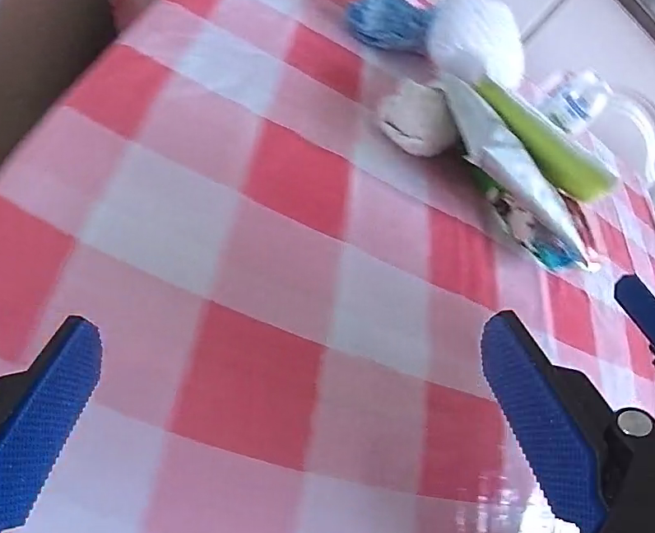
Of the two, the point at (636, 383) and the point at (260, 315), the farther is the point at (636, 383).
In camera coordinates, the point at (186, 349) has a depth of 184 mm.
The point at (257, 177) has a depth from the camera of 241 mm.
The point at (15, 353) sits 146 mm from the camera.
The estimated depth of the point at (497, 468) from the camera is 236 mm.
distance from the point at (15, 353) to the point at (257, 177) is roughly 140 mm
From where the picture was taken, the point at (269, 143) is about 256 mm away.
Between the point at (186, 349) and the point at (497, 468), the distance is 165 mm.
